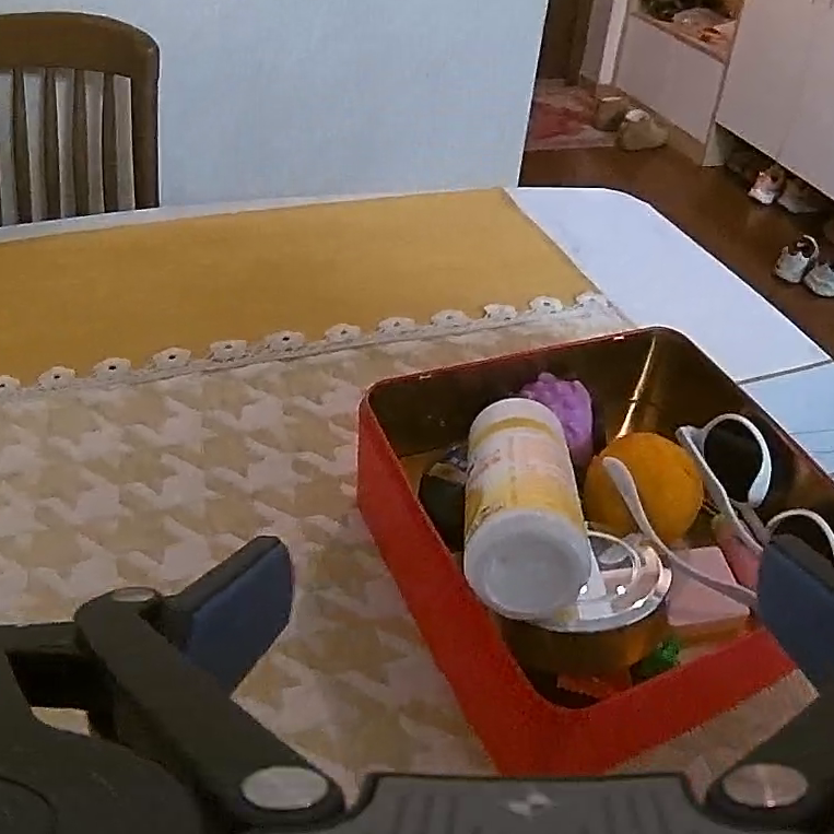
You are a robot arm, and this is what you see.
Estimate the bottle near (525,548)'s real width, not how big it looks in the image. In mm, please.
42
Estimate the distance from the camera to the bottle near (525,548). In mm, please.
272
